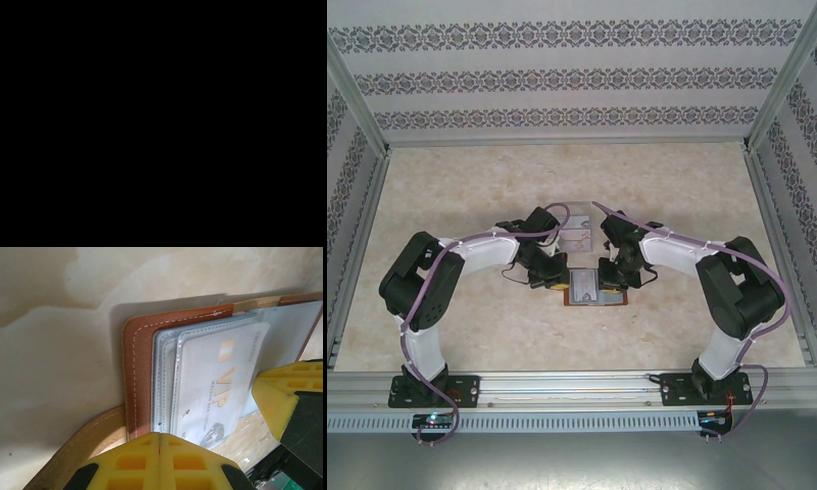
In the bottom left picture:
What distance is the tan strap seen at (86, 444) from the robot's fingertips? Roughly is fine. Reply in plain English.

Around 33 mm to the tan strap seen at (86, 444).

